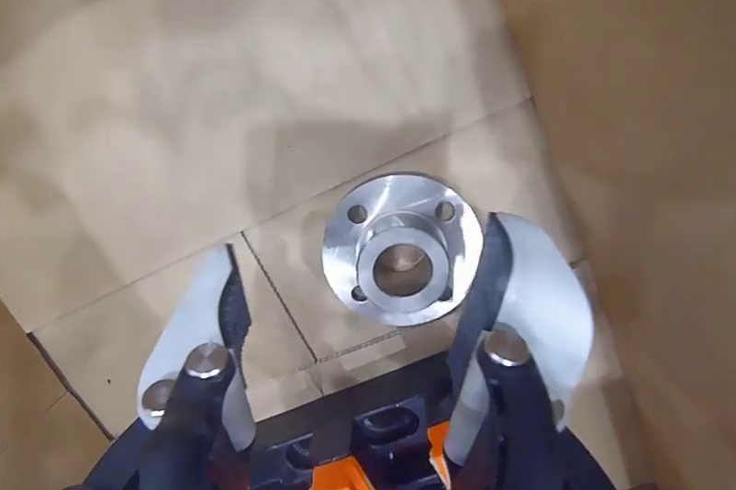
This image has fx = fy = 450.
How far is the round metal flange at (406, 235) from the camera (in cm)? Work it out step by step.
Physical size ≈ 5.5 cm
Edges: (371, 318), (431, 178)
Size in pixels = √((431 − 371)² + (318 − 178)²) = 152 px
Distance from the camera = focal length × physical size / size in pixels = 450 × 5.5 / 152 = 16.3 cm
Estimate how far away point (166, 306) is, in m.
0.186
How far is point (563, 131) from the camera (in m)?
0.136
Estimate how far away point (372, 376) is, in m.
0.191
